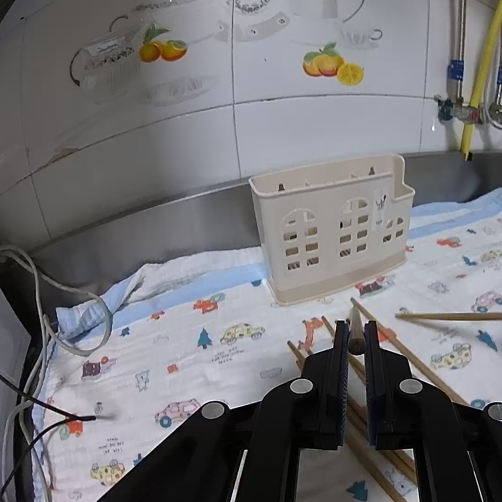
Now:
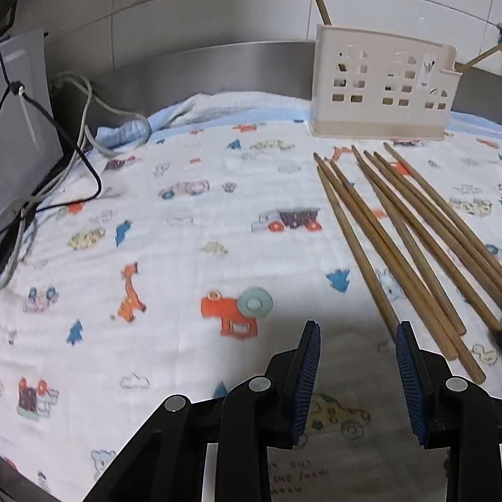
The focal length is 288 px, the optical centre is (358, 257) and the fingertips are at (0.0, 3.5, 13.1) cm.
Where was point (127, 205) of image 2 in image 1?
[128, 431]
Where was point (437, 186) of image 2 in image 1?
[415, 346]
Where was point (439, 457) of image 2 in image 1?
out of view
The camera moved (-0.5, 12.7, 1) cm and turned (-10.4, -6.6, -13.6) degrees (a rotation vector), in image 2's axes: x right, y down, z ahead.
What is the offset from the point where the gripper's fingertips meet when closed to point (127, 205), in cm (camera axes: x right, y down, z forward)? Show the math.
Match in image 1: (128, 431)
Lens distortion: too large to triangulate
Depth ≈ 20.3 cm
Right of the camera ≈ -21.8 cm
Down from the camera ≈ -4.9 cm
From the fingertips = (right, down, depth) - fingertips = (-21.8, -4.9, 20.3) - (0.0, 3.5, 13.1) = (-21.8, -8.4, 7.2) cm
Would closing now pinch that exact spot? no
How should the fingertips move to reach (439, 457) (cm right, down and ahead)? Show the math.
Match in image 1: out of view, so can't triangulate
Depth ≈ 11.2 cm
Right of the camera ≈ 4.0 cm
Down from the camera ≈ 9.8 cm
From the fingertips = (right, down, depth) - fingertips = (4.0, 9.8, 11.2) - (0.0, 3.5, 13.1) = (4.0, 6.3, -1.9) cm
Would closing now pinch that exact spot? no
